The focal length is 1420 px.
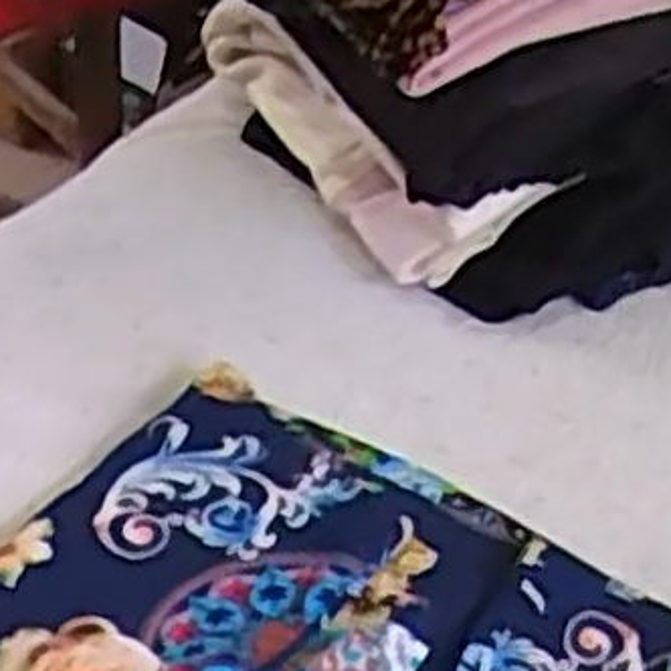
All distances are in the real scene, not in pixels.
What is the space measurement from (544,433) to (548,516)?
49 mm

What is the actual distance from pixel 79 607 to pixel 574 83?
339 mm

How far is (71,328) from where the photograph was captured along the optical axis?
2.281ft

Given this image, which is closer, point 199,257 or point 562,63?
point 562,63

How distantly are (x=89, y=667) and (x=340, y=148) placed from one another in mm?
318

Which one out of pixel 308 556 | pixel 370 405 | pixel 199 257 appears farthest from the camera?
pixel 199 257

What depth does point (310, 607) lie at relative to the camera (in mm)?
591

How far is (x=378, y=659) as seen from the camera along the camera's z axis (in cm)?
57.2

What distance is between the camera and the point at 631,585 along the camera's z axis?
618 millimetres

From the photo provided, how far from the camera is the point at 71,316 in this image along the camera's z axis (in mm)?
703

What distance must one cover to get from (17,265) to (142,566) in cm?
19.6

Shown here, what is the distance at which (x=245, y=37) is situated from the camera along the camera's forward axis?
785 mm

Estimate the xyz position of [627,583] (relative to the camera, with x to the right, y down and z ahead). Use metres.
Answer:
(0.127, 0.108, 0.617)

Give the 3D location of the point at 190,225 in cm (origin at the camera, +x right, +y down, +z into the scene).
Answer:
(-7.9, -6.0, 77.1)

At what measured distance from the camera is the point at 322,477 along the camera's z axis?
0.64 meters

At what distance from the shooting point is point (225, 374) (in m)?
0.66

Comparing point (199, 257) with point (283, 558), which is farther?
point (199, 257)

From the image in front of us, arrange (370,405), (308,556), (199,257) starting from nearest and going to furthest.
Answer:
(308,556)
(370,405)
(199,257)

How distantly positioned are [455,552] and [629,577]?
77 millimetres

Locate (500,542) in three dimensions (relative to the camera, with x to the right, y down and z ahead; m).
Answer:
(0.072, 0.091, 0.624)

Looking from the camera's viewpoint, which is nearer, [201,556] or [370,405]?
[201,556]

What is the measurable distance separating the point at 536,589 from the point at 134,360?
0.732 feet

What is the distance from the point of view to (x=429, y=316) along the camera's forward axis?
2.406 feet
